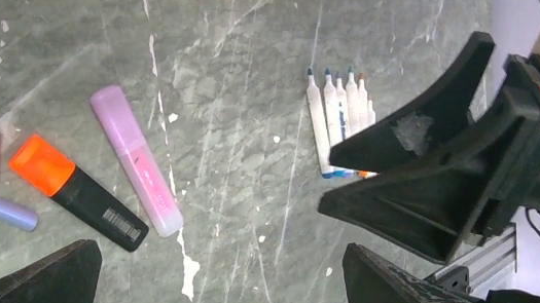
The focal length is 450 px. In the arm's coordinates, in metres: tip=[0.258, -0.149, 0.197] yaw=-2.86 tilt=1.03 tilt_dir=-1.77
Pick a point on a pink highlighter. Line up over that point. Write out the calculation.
Pink highlighter: pixel (110, 105)
Spot straight below the gripper: (55, 215)
Error right in the picture ≈ 0.030 m
Error up in the picture ≈ 0.076 m
Picture right, in the arm's axes = (cos(yaw), sin(yaw)) = (cos(-2.86), sin(-2.86)) = (-0.961, -0.278)
Picture up, in the arm's axes = (-sin(yaw), cos(yaw)) = (0.278, -0.961)
Move = error right × picture right + error up × picture up = 0.030 × (-0.961, -0.278) + 0.076 × (0.278, -0.961) = (-0.008, -0.081) m
Target = tip + move = (0.258, -0.149) + (-0.008, -0.081) = (0.250, -0.230) m
Distance to move = √((-0.008)² + (-0.081)²) = 0.081 m
Lined up already (within 0.02 m)? 0.081 ≥ 0.02, so no
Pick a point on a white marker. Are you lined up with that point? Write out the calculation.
White marker: pixel (314, 95)
Spot straight below the gripper: (55, 215)
Error right in the picture ≈ 0.243 m
Error up in the picture ≈ 0.113 m
Picture right, in the arm's axes = (cos(yaw), sin(yaw)) = (cos(-2.86), sin(-2.86)) = (-0.961, -0.278)
Picture up, in the arm's axes = (-sin(yaw), cos(yaw)) = (0.278, -0.961)
Move = error right × picture right + error up × picture up = 0.243 × (-0.961, -0.278) + 0.113 × (0.278, -0.961) = (-0.202, -0.176) m
Target = tip + move = (0.258, -0.149) + (-0.202, -0.176) = (0.056, -0.325) m
Distance to move = √((-0.202)² + (-0.176)²) = 0.268 m
Lined up (within 0.02 m)? 0.268 ≥ 0.02, so no
